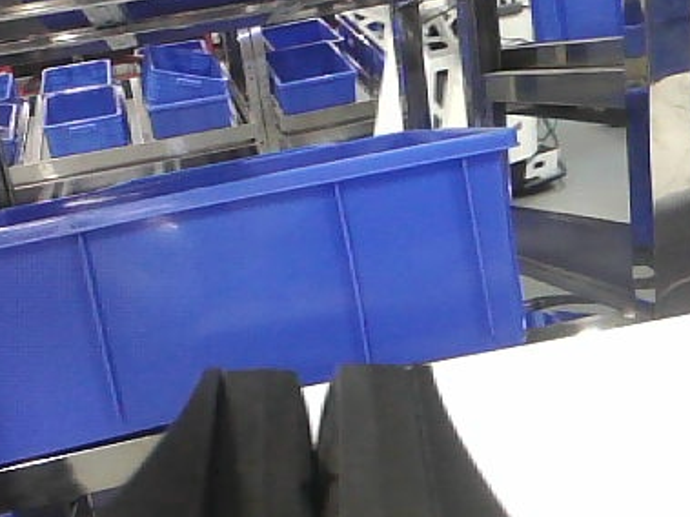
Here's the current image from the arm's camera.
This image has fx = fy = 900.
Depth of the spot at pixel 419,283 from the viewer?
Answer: About 0.678 meters from the camera.
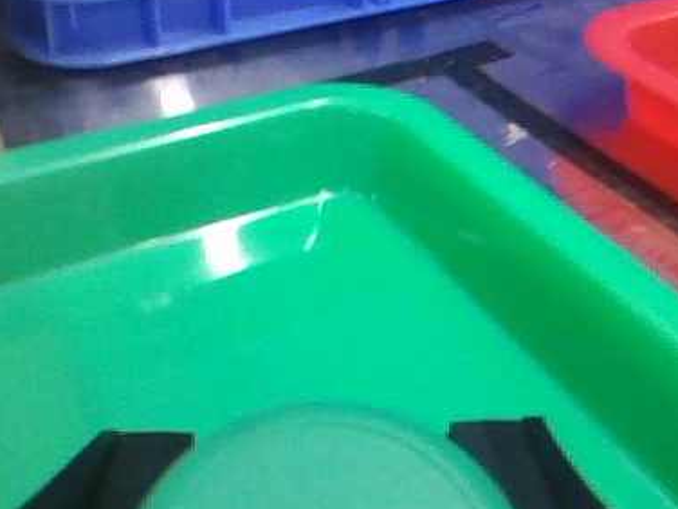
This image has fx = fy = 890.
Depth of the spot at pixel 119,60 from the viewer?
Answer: About 0.336 meters from the camera.
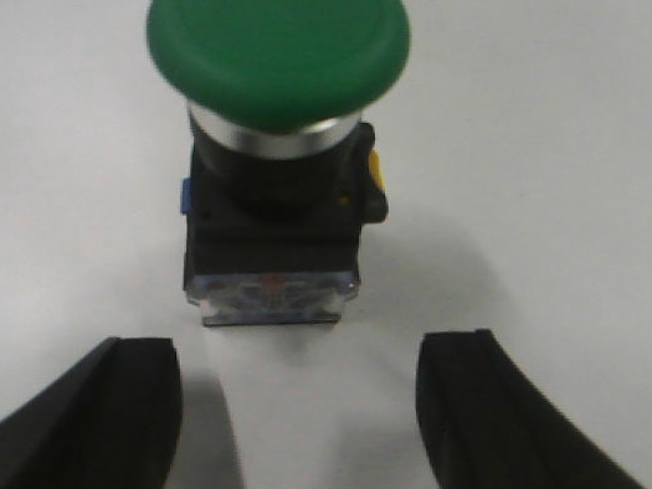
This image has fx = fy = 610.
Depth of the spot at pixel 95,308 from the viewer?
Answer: About 0.141 meters from the camera.
